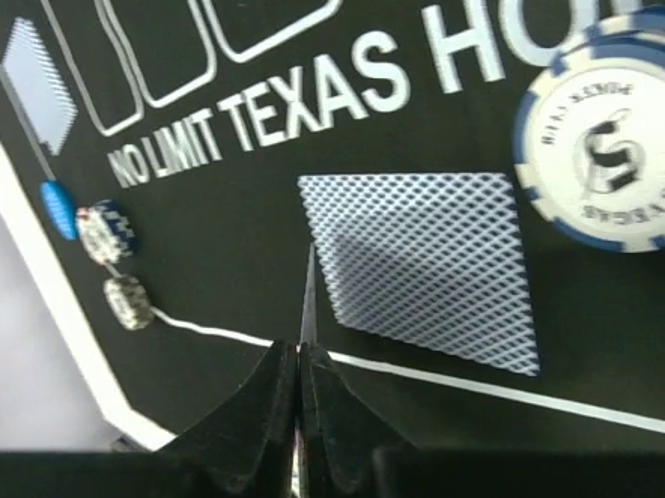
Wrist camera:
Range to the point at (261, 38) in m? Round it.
~0.20 meters
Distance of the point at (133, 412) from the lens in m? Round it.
~0.61 meters
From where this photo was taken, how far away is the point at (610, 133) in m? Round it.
~0.11 meters
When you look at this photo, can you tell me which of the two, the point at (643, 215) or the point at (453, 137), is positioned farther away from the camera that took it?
the point at (453, 137)
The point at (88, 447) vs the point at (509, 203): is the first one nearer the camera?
no
